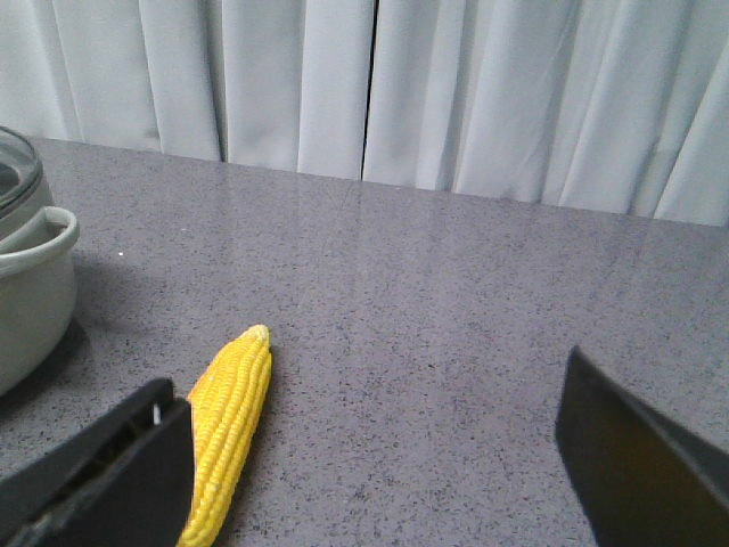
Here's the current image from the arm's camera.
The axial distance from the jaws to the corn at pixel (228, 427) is 17.8 centimeters.
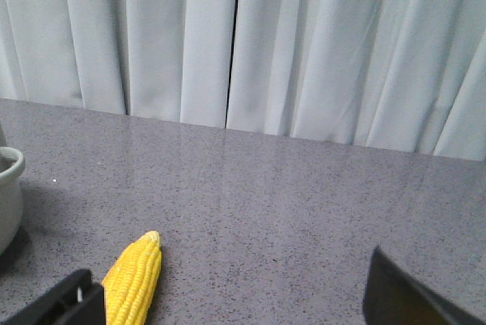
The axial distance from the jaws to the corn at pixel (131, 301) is 18.1 centimeters.
